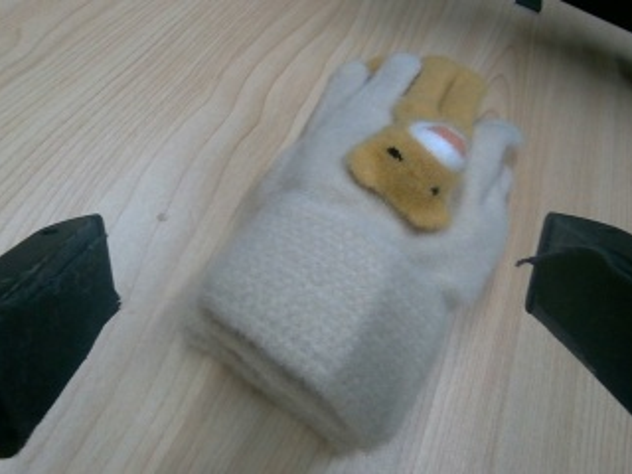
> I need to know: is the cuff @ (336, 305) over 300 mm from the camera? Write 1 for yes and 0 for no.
0
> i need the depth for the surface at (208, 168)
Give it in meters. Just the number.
0.189
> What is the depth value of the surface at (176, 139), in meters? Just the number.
0.193
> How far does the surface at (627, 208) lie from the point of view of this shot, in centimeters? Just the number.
24.5
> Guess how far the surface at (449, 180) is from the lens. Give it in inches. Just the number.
5.9
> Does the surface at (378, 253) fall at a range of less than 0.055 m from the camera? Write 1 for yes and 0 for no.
0
